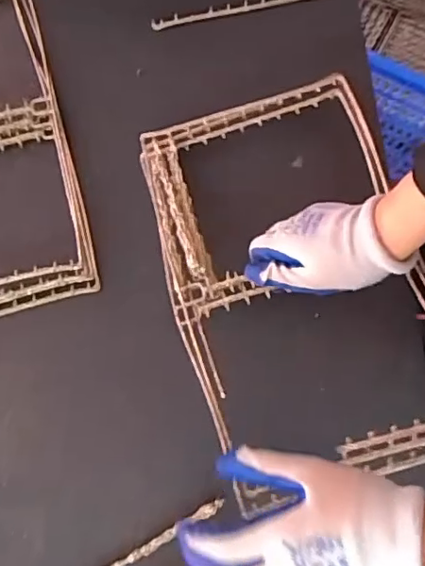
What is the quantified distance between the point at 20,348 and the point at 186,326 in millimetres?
183

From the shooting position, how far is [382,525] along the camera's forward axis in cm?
34.6

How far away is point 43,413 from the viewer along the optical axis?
55.4 cm

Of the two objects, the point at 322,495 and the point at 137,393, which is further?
the point at 137,393

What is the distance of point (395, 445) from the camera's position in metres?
0.465

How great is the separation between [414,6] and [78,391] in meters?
1.036

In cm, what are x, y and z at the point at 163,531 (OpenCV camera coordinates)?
(-4.7, 23.4, 52.0)

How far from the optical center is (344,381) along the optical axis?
567 millimetres

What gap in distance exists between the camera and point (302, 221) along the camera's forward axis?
1.573ft

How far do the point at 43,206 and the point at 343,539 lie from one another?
0.429 m

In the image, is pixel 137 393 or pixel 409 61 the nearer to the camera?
pixel 137 393

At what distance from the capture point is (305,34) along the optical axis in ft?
2.056

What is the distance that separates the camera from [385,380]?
560 mm

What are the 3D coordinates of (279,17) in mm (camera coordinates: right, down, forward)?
(74, -299, 618)

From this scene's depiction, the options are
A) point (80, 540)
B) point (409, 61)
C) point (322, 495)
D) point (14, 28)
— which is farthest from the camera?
point (409, 61)

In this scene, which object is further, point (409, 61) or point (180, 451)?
point (409, 61)

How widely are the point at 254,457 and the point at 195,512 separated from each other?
173mm

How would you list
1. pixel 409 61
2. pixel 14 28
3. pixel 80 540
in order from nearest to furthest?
pixel 80 540 → pixel 14 28 → pixel 409 61

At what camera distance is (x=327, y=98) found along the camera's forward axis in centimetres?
56.0

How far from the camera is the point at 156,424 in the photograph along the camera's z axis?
548 mm

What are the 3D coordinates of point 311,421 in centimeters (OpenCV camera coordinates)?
(9.7, 13.7, 55.3)

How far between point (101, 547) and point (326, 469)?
264 millimetres

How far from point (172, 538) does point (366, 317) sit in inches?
11.44
